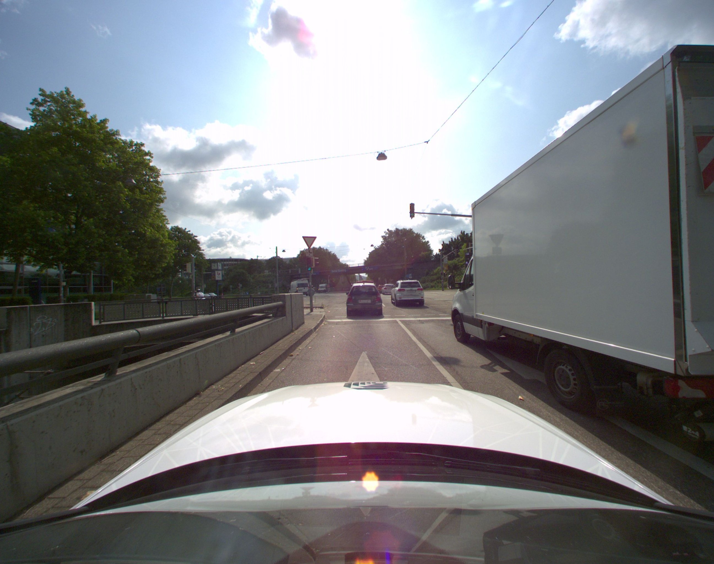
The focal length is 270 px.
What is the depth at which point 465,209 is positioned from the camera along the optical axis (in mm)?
5804

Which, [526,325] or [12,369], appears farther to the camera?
[12,369]

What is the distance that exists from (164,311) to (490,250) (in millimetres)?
12632

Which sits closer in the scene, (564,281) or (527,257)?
(564,281)

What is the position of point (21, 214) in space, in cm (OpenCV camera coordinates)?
(-2232, -430, 1754)

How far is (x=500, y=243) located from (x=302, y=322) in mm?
6384

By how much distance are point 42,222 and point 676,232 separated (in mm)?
29421

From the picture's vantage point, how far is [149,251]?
2357cm

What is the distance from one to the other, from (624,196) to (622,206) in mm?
100

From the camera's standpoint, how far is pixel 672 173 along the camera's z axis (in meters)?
2.30

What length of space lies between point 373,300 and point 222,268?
31427 mm

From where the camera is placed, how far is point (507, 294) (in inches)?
162

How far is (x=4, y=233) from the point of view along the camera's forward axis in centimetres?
1722

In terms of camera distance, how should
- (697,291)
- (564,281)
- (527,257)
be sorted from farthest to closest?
(527,257), (564,281), (697,291)

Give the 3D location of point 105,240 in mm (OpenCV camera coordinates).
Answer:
(-18927, -2904, 19743)

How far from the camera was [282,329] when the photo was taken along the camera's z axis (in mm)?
6982

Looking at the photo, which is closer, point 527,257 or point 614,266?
point 614,266

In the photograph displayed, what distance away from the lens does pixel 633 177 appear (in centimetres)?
236

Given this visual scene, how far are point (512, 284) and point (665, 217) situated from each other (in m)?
1.79

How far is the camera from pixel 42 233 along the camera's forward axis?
17603mm

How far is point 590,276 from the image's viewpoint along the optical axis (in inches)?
102

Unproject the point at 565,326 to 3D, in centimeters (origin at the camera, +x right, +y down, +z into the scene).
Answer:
(223, 50, 292)

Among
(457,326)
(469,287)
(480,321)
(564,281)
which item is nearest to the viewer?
(564,281)
